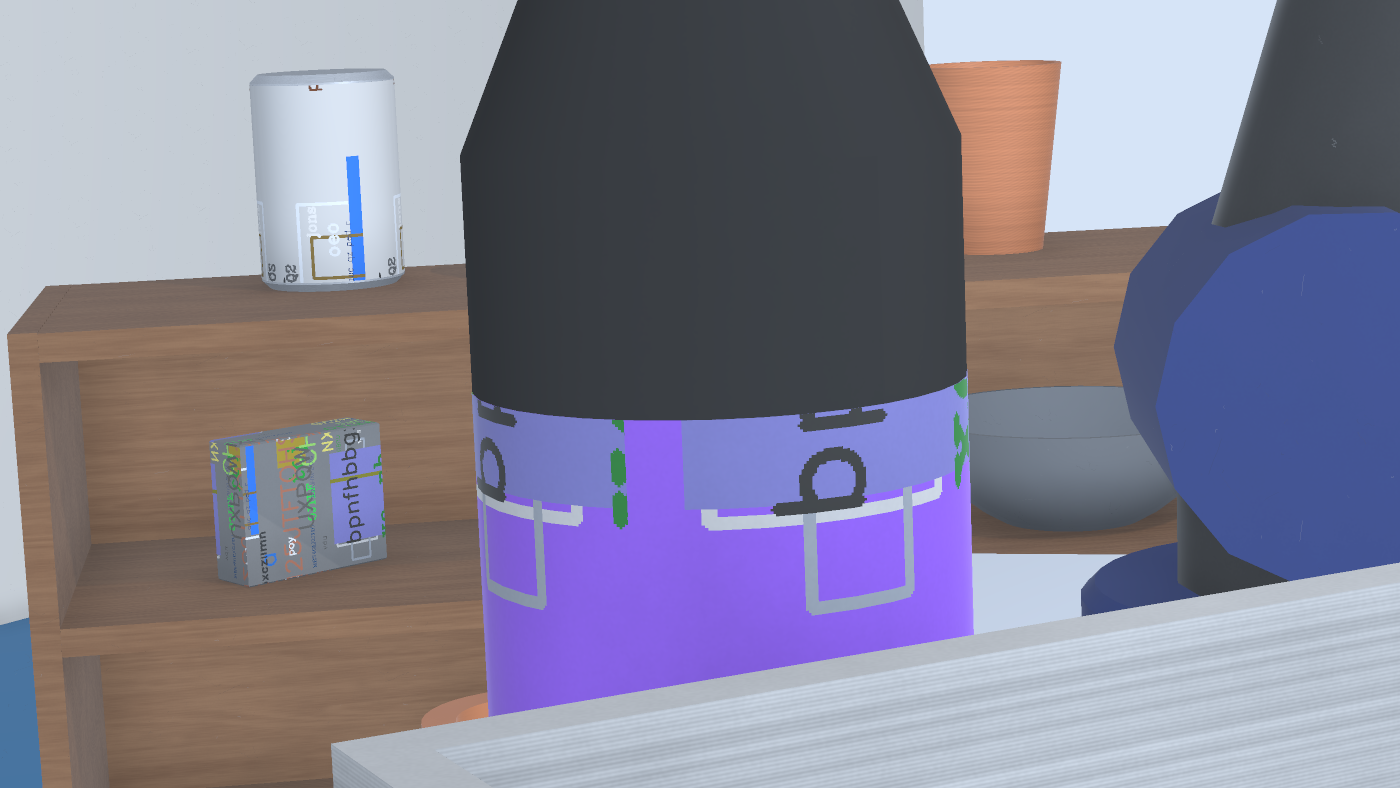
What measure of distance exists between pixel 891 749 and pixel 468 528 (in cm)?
115.7

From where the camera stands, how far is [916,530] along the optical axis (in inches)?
15.95

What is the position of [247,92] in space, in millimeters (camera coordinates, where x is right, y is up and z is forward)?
(-677, 451, 4162)

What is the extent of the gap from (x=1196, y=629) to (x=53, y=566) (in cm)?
99.9

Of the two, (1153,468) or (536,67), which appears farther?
(1153,468)

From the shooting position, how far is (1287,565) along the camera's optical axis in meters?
0.723

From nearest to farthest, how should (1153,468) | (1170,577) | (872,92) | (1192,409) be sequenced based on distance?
(872,92)
(1192,409)
(1170,577)
(1153,468)

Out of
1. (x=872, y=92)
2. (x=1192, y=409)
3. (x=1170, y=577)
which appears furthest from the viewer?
(x=1170, y=577)

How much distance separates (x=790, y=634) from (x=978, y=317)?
3.871ft

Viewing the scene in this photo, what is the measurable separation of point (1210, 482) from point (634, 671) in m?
0.352

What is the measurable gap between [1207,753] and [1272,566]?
1.108 ft

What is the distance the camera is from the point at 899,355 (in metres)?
0.399

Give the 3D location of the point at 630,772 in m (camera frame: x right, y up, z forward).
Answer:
(-0.009, -0.048, 0.353)

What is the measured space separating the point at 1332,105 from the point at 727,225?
381mm

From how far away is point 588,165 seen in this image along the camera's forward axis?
1.276ft

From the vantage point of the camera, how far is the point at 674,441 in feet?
1.284

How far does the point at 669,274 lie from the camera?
388mm

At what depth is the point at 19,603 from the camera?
12.729 feet

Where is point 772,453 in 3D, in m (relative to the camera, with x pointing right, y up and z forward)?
(0.010, -0.008, 0.392)

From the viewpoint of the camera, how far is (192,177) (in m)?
4.085

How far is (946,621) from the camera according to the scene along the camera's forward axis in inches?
16.27

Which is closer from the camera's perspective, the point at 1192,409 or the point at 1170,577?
the point at 1192,409

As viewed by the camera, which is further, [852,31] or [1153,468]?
[1153,468]
